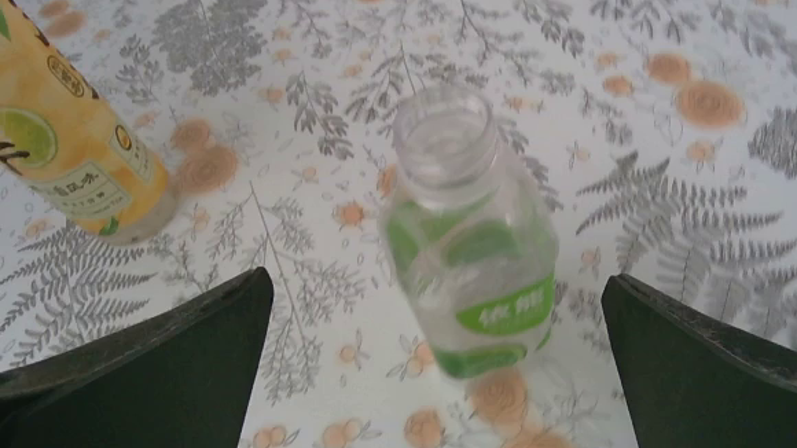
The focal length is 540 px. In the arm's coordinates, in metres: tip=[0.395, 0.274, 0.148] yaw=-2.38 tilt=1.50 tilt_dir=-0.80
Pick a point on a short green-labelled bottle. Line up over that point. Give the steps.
Short green-labelled bottle: at (474, 239)
Spot straight below the gripper: (473, 422)
Offset right in the image ≈ 0.011 m
Offset up in the image ≈ 0.021 m
Image right, in the arm's axes = (cos(yaw), sin(yaw)) = (cos(-2.38), sin(-2.38)) = (-0.724, -0.690)
Image up, in the arm's axes = (-sin(yaw), cos(yaw)) = (0.690, -0.724)
Move = offset right · image right + offset up · image up = 0.011 · (-0.724, -0.690) + 0.021 · (0.690, -0.724) = (0.007, -0.023) m
Goal = tip + move = (0.395, 0.274) + (0.007, -0.023) = (0.402, 0.251) m
Distance to move = √(0.007² + (-0.023)²) = 0.024 m
Lined up before moving (within 0.02 m)? 0.024 ≥ 0.02, so no
